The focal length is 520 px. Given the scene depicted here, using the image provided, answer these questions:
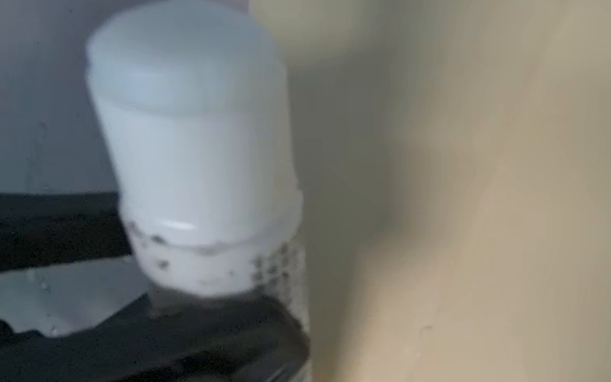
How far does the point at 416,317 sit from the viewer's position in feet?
0.365

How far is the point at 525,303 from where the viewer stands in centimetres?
9.4

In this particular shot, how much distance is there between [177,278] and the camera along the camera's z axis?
86 mm

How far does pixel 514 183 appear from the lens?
9.8 centimetres

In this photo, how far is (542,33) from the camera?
9.6cm

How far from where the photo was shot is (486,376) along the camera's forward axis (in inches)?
3.89

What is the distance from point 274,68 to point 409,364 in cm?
6.5

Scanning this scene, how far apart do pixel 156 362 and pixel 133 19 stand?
45mm

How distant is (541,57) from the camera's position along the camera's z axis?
9.6cm

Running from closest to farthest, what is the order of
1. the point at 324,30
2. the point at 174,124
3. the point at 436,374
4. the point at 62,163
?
the point at 174,124, the point at 436,374, the point at 324,30, the point at 62,163

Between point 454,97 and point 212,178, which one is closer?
point 212,178

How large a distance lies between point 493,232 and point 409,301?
0.081 ft

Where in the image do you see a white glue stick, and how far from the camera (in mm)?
(201, 162), 79 mm

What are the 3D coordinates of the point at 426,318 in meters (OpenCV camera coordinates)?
(0.026, 0.026, 0.109)

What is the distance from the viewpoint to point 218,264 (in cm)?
8.4

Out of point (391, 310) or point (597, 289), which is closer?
point (597, 289)

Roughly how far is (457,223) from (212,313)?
2.02 inches

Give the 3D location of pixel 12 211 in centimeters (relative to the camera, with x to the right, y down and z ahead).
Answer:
(-4.7, 0.5, 10.3)
